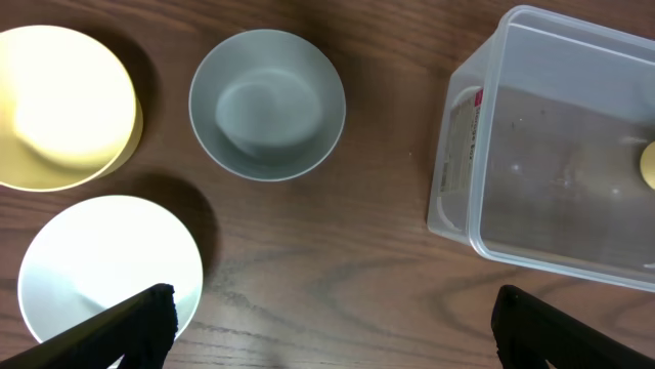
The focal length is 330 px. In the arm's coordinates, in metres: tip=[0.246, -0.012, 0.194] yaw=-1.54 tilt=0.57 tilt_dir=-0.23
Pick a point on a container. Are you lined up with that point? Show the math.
Container: at (542, 198)
Spot straight below the gripper: (289, 243)
Gap right in the image ≈ 0.257 m
Gap up in the image ≈ 0.045 m
Image right, in the arm's axes = (cos(yaw), sin(yaw)) = (cos(-1.54), sin(-1.54)) = (0.031, -1.000)
Image up, in the arm's axes = (-sin(yaw), cos(yaw)) = (1.000, 0.031)
Move = gap right × image right + gap up × image up = 0.257 × (0.031, -1.000) + 0.045 × (1.000, 0.031) = (0.053, -0.256) m
Goal = tip + move = (0.246, -0.012) + (0.053, -0.256) = (0.299, -0.268) m
Length of the move = √(0.053² + (-0.256)²) = 0.261 m
Lined up (within 0.02 m)? 0.261 ≥ 0.02, so no
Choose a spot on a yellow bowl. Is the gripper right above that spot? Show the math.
Yellow bowl: at (72, 121)
Spot straight below the gripper: (289, 243)
Gap right in the image ≈ -0.184 m
Gap up in the image ≈ 0.101 m
Image right, in the arm's axes = (cos(yaw), sin(yaw)) = (cos(-1.54), sin(-1.54)) = (0.031, -1.000)
Image up, in the arm's axes = (-sin(yaw), cos(yaw)) = (1.000, 0.031)
Move = gap right × image right + gap up × image up = -0.184 × (0.031, -1.000) + 0.101 × (1.000, 0.031) = (0.095, 0.187) m
Goal = tip + move = (0.246, -0.012) + (0.095, 0.187) = (0.341, 0.175) m
Length of the move = √(0.095² + 0.187²) = 0.210 m
Lined up (within 0.02 m)? 0.210 ≥ 0.02, so no
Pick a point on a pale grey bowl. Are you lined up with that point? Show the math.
Pale grey bowl: at (267, 97)
Spot straight below the gripper: (289, 243)
Gap right in the image ≈ -0.023 m
Gap up in the image ≈ 0.131 m
Image right, in the arm's axes = (cos(yaw), sin(yaw)) = (cos(-1.54), sin(-1.54)) = (0.031, -1.000)
Image up, in the arm's axes = (-sin(yaw), cos(yaw)) = (1.000, 0.031)
Move = gap right × image right + gap up × image up = -0.023 × (0.031, -1.000) + 0.131 × (1.000, 0.031) = (0.130, 0.027) m
Goal = tip + move = (0.246, -0.012) + (0.130, 0.027) = (0.376, 0.015) m
Length of the move = √(0.130² + 0.027²) = 0.133 m
Lined up (within 0.02 m)? 0.133 ≥ 0.02, so no
